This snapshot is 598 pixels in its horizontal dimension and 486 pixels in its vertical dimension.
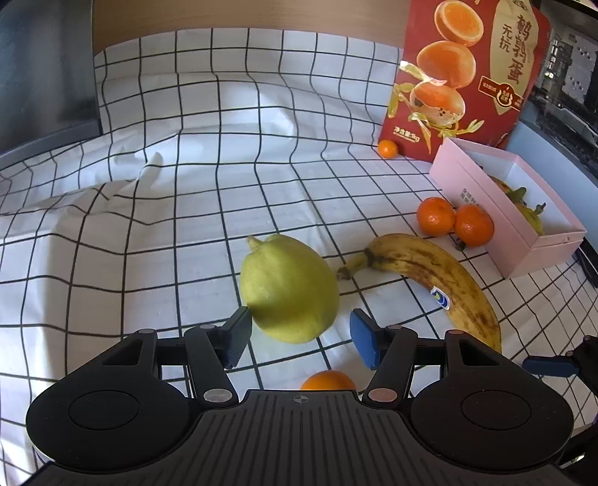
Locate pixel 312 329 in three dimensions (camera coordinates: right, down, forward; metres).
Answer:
(0.007, 0.043, 0.144)

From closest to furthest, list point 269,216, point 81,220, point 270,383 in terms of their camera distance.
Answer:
point 270,383, point 81,220, point 269,216

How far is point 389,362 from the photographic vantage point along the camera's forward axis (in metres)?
0.07

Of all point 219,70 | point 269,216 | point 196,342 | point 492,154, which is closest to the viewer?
point 196,342

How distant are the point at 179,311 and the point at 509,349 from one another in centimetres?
28.3

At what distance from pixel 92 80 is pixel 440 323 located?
360mm

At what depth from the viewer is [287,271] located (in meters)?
0.14

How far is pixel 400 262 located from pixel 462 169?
18.6 cm

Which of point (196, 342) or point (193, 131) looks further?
point (193, 131)

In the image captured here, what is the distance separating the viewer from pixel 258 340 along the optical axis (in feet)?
0.60

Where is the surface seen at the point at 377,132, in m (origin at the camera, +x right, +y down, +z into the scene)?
(0.121, -0.176, 0.395)

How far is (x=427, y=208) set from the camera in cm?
26.1

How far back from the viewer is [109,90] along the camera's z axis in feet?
0.76

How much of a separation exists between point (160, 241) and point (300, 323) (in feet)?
0.52

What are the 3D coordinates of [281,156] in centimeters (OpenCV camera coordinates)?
(-2.2, -10.9, 32.6)

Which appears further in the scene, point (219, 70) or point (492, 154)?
point (492, 154)

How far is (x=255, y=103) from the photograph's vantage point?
297mm

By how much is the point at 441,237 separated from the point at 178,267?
0.26 m

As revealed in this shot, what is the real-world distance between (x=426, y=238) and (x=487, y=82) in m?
0.27

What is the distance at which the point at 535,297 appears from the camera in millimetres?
234

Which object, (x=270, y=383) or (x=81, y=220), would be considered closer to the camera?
(x=270, y=383)

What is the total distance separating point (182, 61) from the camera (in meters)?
0.28

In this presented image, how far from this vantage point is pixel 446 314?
0.21 meters
